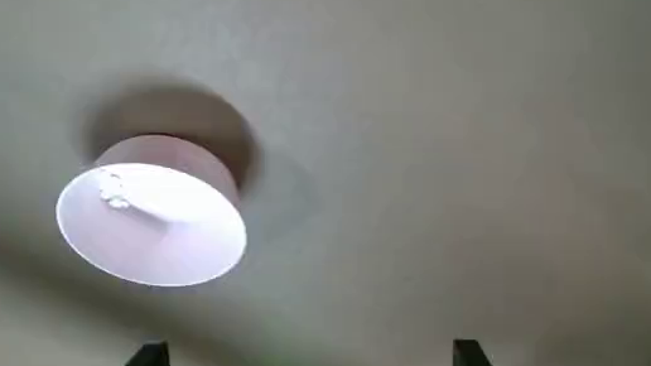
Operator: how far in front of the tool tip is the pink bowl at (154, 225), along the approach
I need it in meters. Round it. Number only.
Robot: 0.21
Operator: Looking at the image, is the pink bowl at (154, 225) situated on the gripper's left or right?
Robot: left
